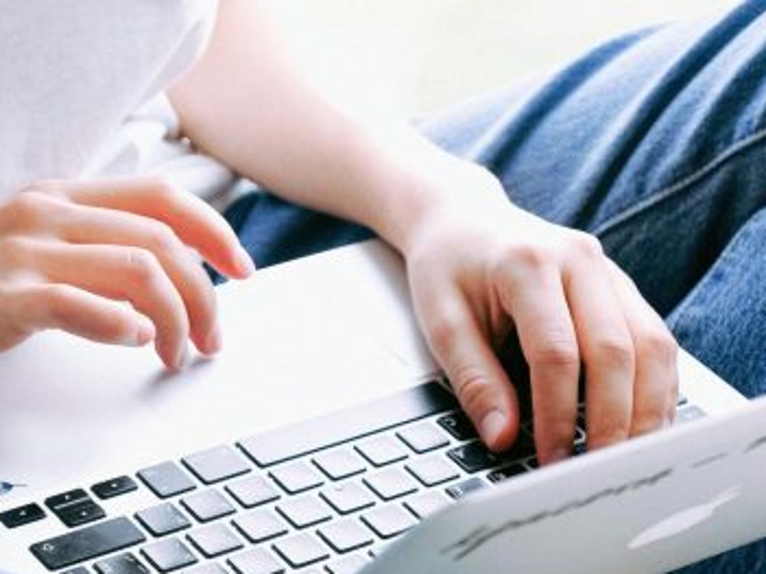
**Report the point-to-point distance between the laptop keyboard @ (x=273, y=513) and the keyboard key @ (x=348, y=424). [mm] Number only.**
66

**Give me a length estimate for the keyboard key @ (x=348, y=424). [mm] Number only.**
87

